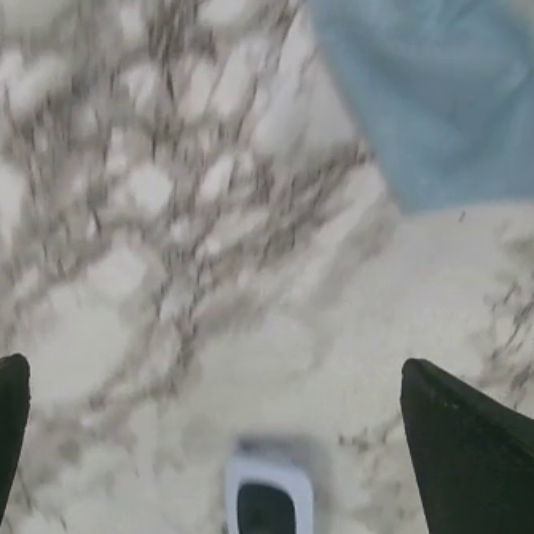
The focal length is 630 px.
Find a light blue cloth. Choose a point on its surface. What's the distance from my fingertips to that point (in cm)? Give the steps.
Where the fingertips would meet: pixel (214, 372), depth ≈ 14.9 cm
Light blue cloth: pixel (431, 54), depth ≈ 21.0 cm
Forward = object depth − fingertip depth = 21.0 − 14.9 = 6.1 cm
Right of the fingertips ≈ 7.0 cm
Down from the fingertips ≈ -9.9 cm
Straight-line distance = √(forward² + right² + down²) = √(6.1² + 7.0² + (-9.9)²) = 13.6 cm
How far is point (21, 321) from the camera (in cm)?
32.0
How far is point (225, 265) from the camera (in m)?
0.28
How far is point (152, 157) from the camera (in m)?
0.27
